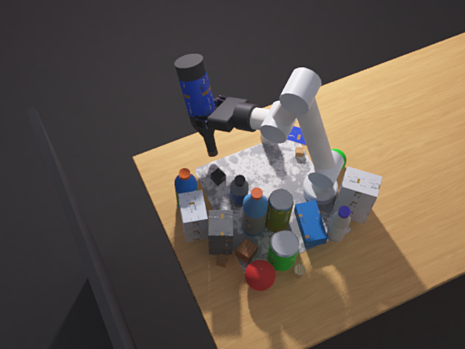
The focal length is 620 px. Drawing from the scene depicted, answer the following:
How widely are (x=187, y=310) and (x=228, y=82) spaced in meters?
1.030

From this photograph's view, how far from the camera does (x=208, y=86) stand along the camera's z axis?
1.627 m

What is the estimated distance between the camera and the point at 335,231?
5.320 ft

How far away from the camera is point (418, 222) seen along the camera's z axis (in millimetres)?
1714

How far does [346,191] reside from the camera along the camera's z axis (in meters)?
1.590

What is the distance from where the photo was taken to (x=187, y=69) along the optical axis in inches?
61.62

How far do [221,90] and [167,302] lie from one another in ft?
3.170

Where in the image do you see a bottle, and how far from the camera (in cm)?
[254,212], 155.8 cm

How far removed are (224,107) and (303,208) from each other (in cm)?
34.9

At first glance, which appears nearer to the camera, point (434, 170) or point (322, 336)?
point (322, 336)

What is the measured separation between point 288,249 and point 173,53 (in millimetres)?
1494

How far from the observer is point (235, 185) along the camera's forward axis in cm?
164.4

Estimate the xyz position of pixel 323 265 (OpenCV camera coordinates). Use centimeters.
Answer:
(24.4, 24.4, 164.7)

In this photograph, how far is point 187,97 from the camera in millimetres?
1623

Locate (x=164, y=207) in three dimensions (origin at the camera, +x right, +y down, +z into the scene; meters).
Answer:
(-0.190, 0.092, 1.722)

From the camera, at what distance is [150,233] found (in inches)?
92.70

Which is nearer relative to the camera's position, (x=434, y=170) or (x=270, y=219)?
(x=270, y=219)

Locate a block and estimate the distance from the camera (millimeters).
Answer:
(246, 251), 1617 millimeters

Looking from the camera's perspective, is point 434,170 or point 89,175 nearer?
point 434,170
